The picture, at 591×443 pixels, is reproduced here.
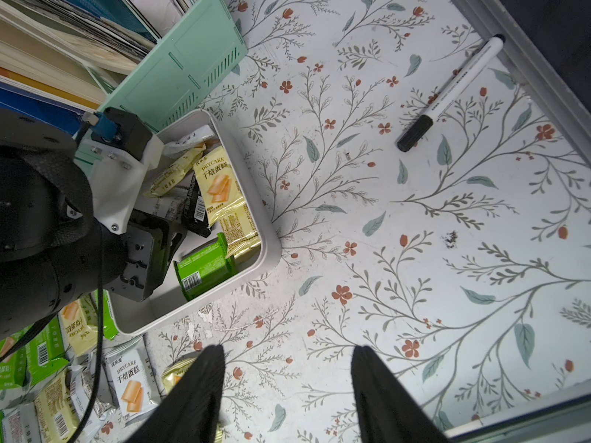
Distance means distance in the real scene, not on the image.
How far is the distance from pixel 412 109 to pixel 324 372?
28.5 centimetres

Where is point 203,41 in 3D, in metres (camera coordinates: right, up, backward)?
(-0.113, 0.205, -0.297)

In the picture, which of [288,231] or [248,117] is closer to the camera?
[288,231]

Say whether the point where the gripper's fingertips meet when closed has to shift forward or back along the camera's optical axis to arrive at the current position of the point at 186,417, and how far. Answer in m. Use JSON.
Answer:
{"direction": "back", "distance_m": 0.032}

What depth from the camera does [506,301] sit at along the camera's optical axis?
0.770 feet

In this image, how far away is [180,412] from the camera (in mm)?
63

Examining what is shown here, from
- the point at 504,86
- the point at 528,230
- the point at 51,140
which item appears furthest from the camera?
the point at 504,86

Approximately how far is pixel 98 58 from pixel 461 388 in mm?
505

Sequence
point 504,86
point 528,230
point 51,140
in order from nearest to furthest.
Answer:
point 51,140, point 528,230, point 504,86

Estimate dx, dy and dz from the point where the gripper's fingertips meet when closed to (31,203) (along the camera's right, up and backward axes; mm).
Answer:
(-148, 58, -40)

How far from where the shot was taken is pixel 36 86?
0.259 meters

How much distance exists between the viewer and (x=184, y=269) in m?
0.294

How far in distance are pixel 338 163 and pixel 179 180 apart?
0.650 feet

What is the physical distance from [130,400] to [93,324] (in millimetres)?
104

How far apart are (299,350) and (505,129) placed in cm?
30.3

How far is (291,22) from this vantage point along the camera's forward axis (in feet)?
1.113

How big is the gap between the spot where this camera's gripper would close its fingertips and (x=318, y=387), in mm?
200

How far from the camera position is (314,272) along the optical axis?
0.279 m

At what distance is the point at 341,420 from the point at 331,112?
0.314 metres

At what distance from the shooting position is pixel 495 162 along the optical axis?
254mm

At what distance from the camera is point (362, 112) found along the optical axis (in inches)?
11.60

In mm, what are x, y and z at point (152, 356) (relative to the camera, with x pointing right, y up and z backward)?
(-179, -157, -309)

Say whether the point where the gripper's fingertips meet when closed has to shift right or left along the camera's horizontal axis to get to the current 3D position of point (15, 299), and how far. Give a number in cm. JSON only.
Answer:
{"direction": "left", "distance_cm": 16.4}

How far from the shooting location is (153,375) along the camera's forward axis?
30.4cm

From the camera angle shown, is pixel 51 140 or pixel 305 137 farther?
pixel 305 137

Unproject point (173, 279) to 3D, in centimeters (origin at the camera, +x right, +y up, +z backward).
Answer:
(-15.6, -6.9, -31.5)

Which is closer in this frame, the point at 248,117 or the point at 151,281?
the point at 151,281
